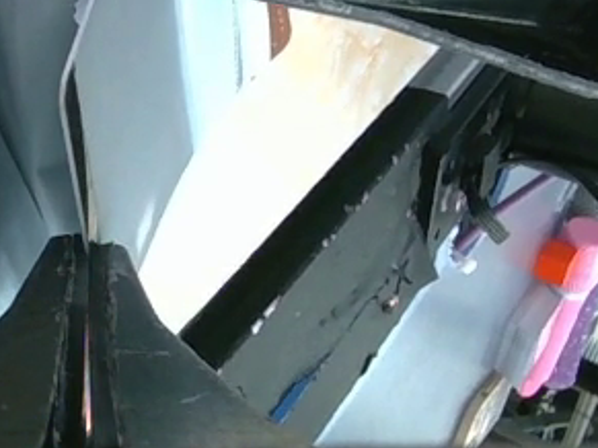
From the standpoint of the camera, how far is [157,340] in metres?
0.099

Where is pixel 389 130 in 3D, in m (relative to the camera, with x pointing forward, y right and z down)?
(0.364, 0.033, -0.037)

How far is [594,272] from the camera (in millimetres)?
847

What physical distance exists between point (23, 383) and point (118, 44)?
0.074 metres

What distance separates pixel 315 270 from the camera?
0.330 meters

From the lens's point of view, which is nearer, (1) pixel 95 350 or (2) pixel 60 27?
(1) pixel 95 350

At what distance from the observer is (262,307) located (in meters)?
0.303

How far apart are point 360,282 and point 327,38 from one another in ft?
0.460

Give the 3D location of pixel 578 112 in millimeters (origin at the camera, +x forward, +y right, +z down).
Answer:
(445, 124, -53)

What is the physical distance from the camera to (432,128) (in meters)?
0.390

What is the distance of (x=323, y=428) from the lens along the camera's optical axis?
1.348ft

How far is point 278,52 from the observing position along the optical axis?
9.03 inches

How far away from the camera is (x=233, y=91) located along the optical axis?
203 millimetres

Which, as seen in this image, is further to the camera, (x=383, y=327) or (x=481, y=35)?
(x=383, y=327)

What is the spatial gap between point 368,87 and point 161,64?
0.514ft

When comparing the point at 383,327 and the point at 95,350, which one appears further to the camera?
the point at 383,327

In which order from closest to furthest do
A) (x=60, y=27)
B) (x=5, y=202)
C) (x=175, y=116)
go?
(x=60, y=27)
(x=5, y=202)
(x=175, y=116)

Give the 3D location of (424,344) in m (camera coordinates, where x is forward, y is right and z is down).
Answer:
(0.546, 0.067, 0.068)

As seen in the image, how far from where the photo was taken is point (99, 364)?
9.2 cm

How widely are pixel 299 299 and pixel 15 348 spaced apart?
235 millimetres

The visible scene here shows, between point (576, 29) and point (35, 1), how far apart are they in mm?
126

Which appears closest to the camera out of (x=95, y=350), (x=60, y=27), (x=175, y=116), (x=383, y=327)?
(x=95, y=350)

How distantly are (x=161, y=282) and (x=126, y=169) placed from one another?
7.5 cm
